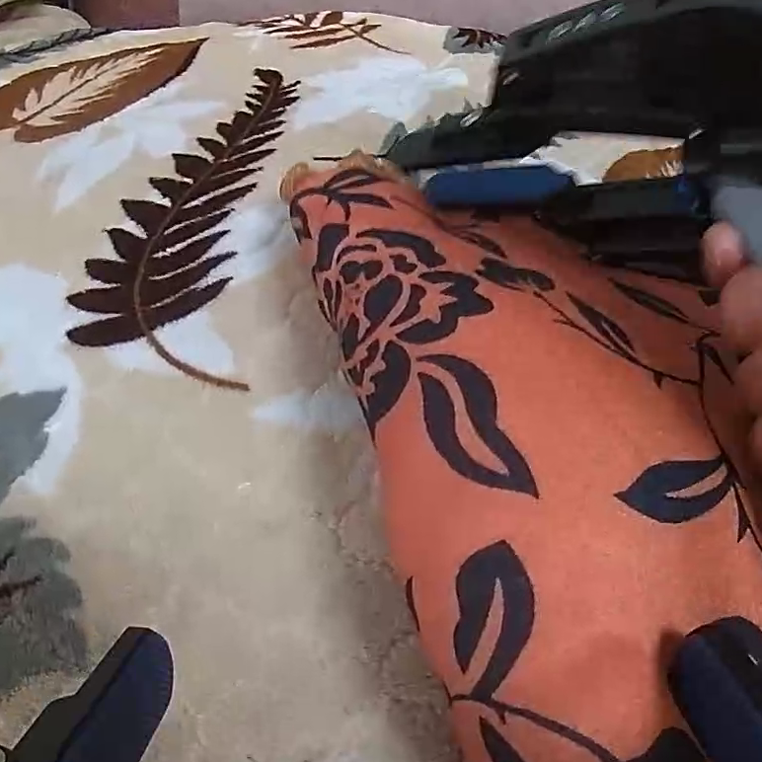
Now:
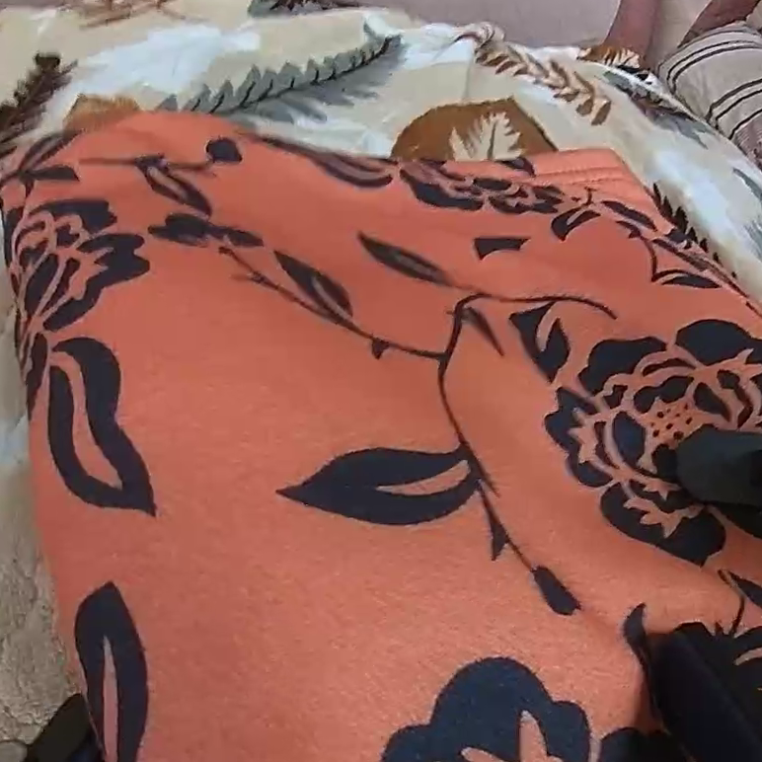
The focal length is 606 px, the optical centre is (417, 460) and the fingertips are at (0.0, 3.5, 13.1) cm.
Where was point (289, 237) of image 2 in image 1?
[571, 282]
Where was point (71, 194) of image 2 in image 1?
[394, 226]
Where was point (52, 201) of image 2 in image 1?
[378, 229]
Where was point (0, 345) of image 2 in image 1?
[288, 327]
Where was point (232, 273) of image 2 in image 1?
[550, 316]
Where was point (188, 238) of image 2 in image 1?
[507, 282]
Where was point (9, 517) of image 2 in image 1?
[312, 474]
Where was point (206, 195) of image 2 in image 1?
[492, 238]
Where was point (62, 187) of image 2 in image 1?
[379, 214]
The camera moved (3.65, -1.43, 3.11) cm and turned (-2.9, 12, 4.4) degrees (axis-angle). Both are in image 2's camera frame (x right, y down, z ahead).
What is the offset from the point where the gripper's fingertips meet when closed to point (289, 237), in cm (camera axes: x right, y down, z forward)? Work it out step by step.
Match in image 1: (571, 282)
Lens distortion: too large to triangulate
Depth by eye ≈ 14.2 cm
Right of the camera ≈ -3.2 cm
Down from the camera ≈ -5.6 cm
From the fingertips = (right, down, depth) - fingertips = (-3.2, -5.6, 14.2) - (0.0, 3.5, 13.1) = (-3.2, -9.1, 1.1) cm
If I closed now, would that point be between the fingertips? no
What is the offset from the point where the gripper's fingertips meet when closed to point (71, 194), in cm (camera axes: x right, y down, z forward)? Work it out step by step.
Match in image 1: (394, 226)
Lens distortion: too large to triangulate
Depth by eye ≈ 12.3 cm
Right of the camera ≈ -8.7 cm
Down from the camera ≈ -6.7 cm
From the fingertips = (right, down, depth) - fingertips = (-8.7, -6.7, 12.3) - (0.0, 3.5, 13.1) = (-8.7, -10.2, -0.8) cm
If I closed now, would that point be between the fingertips? no
